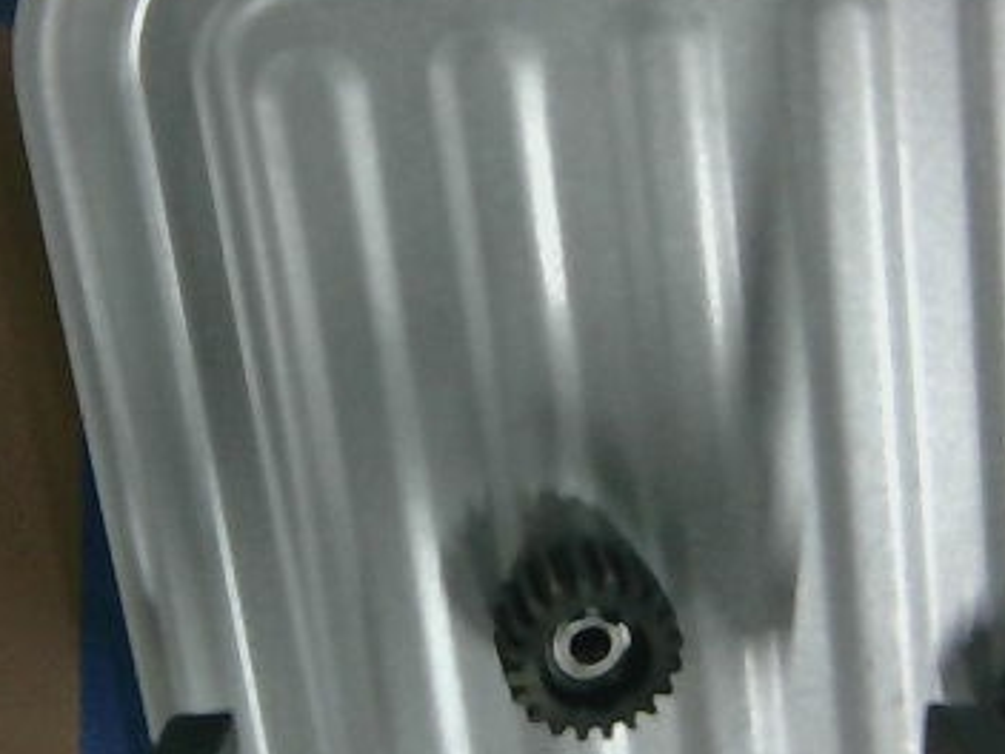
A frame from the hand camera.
To grasp the small black toothed bearing gear seen at 589,632, the gripper must open about 2.1 cm.
The camera is separated from the small black toothed bearing gear seen at 589,632 by 16.2 cm.
The distance separating the silver ribbed metal tray seen at 809,135 and the small black toothed bearing gear seen at 589,632 is roughly 6.5 cm.
